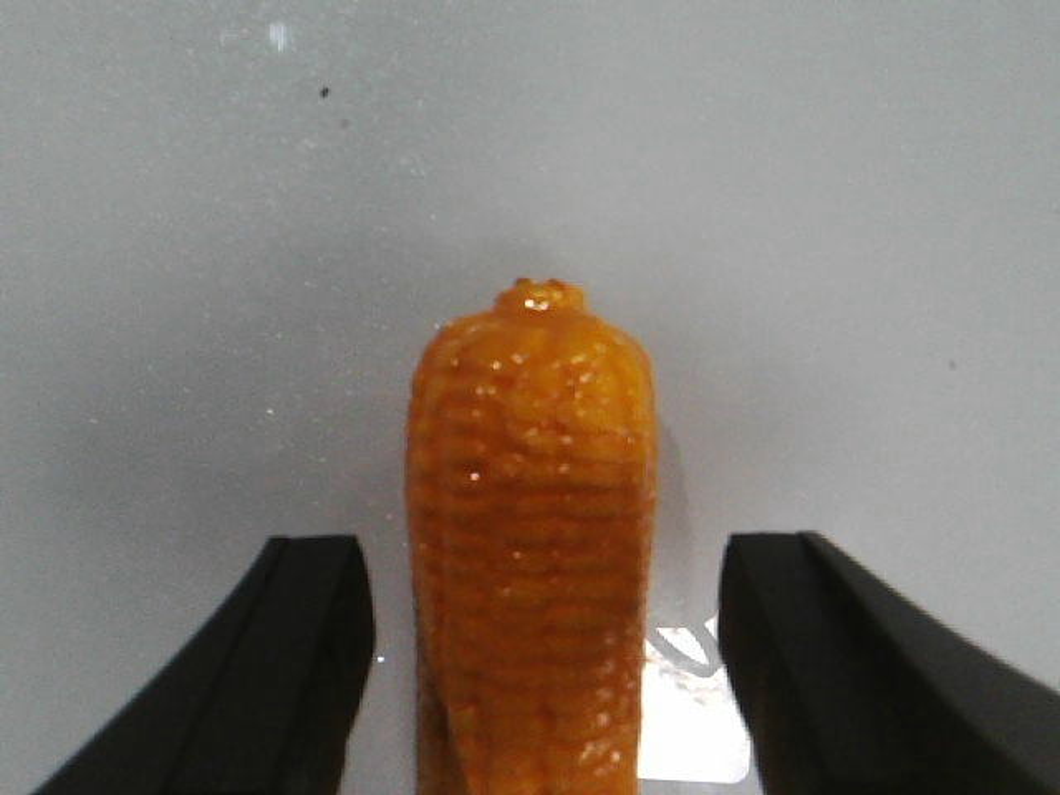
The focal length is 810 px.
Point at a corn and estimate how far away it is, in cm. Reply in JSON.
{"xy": [534, 549], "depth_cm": 12.2}
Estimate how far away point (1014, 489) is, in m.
0.17
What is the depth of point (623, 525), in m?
0.12
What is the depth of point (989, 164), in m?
0.17
